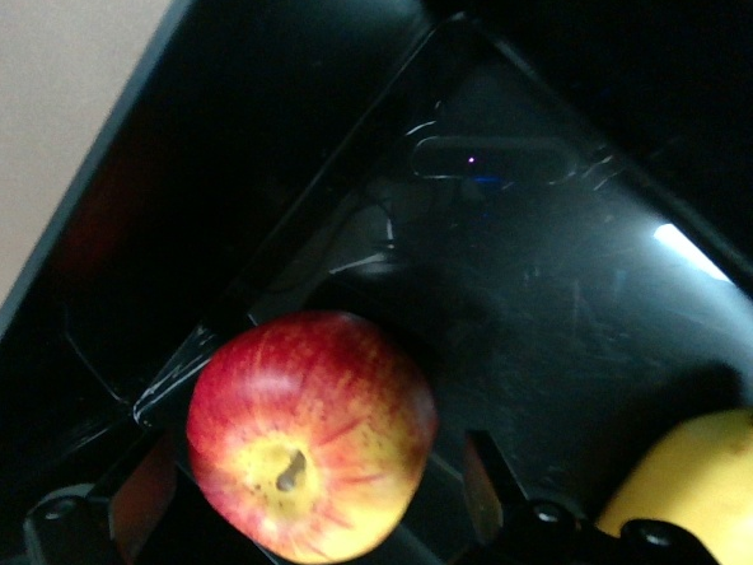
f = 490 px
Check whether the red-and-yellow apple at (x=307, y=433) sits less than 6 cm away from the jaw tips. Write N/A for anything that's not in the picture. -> yes
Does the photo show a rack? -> no
